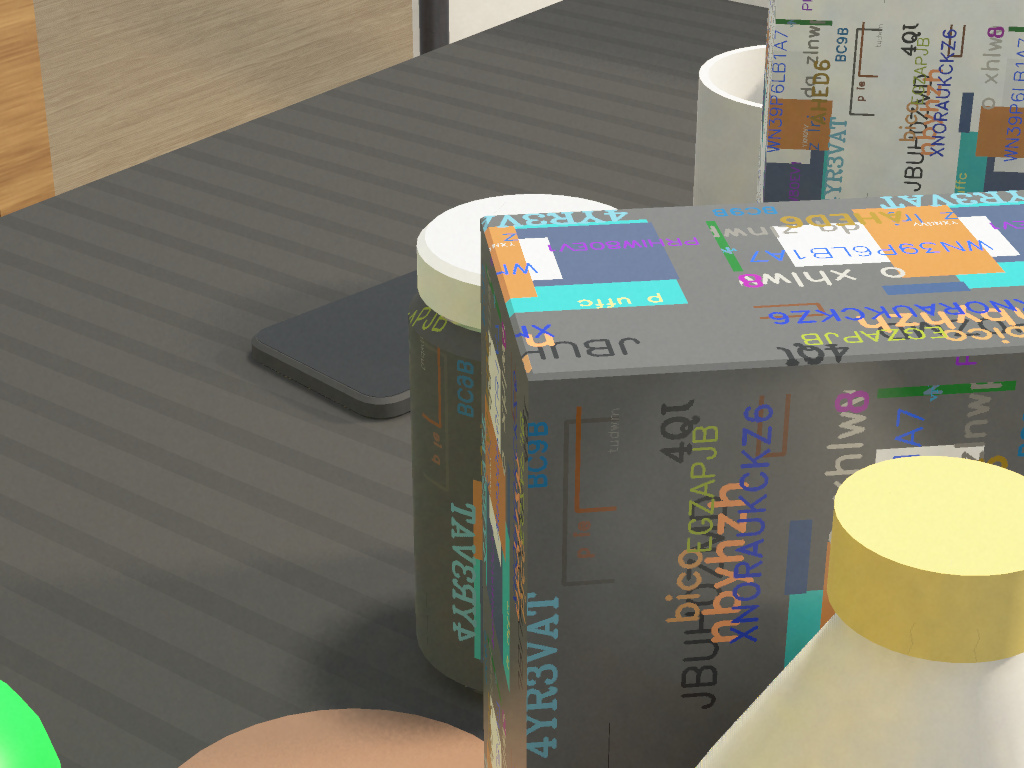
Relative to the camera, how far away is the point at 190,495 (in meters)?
0.596

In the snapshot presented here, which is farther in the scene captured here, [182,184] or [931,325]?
[182,184]

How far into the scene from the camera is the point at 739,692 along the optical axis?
317 mm

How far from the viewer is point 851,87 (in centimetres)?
44.3

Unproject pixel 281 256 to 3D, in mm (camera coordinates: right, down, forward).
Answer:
(-90, -50, 759)

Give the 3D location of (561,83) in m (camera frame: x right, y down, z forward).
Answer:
(0.024, -0.146, 0.946)

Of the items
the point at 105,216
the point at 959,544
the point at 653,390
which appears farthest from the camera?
the point at 105,216

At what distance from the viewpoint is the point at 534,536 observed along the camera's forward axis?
0.299 metres

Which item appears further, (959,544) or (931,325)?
(931,325)

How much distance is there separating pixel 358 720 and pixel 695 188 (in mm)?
265

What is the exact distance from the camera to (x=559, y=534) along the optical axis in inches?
11.77

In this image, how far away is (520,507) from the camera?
0.306m

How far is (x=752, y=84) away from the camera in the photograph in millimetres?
699

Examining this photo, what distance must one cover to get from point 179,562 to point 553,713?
0.880 ft

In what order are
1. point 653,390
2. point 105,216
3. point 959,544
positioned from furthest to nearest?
1. point 105,216
2. point 653,390
3. point 959,544

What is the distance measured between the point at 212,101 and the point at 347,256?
9.371 feet

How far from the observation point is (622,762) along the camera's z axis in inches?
12.63

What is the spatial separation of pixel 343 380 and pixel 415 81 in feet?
1.100

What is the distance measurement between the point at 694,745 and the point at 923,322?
7.9 cm

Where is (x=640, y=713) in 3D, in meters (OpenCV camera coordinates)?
(0.021, 0.054, 0.317)

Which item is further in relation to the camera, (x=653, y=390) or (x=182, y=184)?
(x=182, y=184)

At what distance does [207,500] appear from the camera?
23.36 inches

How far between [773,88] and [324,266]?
333 millimetres
